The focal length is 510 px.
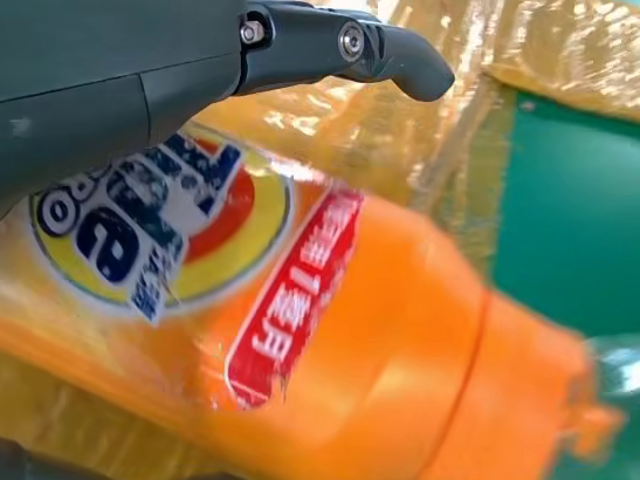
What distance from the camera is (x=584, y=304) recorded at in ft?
0.495

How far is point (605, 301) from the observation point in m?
0.152

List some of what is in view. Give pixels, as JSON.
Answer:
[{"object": "bottle", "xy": [298, 342]}]

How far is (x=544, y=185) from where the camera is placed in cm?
17.3

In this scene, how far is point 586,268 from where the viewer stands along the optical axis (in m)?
0.158

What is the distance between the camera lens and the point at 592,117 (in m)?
0.191
